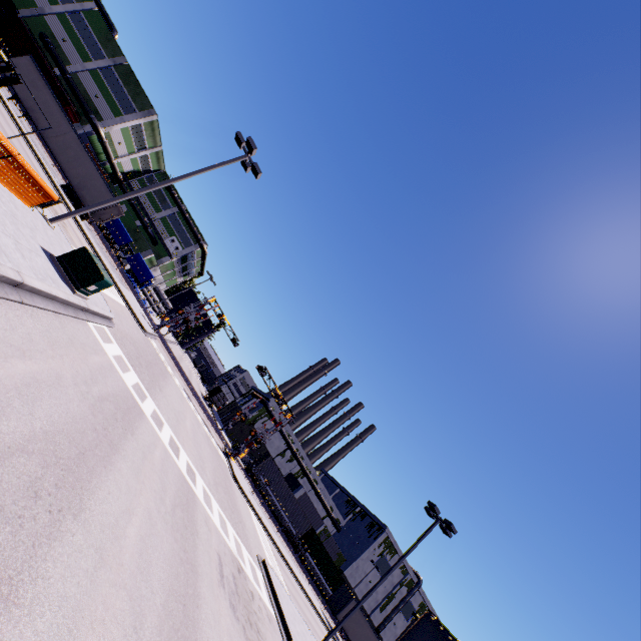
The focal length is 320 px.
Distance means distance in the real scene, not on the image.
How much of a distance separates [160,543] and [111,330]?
11.4 metres

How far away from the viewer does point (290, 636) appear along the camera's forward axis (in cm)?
1310

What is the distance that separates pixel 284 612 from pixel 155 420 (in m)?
10.6

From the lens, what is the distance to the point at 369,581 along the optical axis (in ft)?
190

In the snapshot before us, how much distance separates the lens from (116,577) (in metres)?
4.97

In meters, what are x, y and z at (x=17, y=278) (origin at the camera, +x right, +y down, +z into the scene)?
(-6.70, -0.92, 7.09)

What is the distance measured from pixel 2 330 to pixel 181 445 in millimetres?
11418

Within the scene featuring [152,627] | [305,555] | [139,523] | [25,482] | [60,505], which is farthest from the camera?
[305,555]

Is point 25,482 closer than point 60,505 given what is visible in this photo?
Yes

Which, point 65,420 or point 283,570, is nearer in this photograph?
point 65,420

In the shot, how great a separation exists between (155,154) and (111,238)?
58.2 feet

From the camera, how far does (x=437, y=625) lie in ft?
30.7

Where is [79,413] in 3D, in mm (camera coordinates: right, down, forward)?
(-5261, 2023, 7000)

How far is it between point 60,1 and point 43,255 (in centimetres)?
6013

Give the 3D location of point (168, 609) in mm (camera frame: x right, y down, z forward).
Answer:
(-2785, 5304, 5883)

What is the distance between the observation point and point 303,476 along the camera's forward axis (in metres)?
64.9

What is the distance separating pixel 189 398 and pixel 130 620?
31521 mm

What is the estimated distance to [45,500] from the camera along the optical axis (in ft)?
14.6

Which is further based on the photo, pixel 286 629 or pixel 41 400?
pixel 286 629

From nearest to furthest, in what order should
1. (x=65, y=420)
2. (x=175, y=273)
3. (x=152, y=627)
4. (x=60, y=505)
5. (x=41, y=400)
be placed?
(x=60, y=505), (x=152, y=627), (x=41, y=400), (x=65, y=420), (x=175, y=273)

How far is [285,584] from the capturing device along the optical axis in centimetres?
2256

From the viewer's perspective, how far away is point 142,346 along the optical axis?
884 inches

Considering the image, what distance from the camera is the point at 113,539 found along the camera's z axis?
18.0 ft
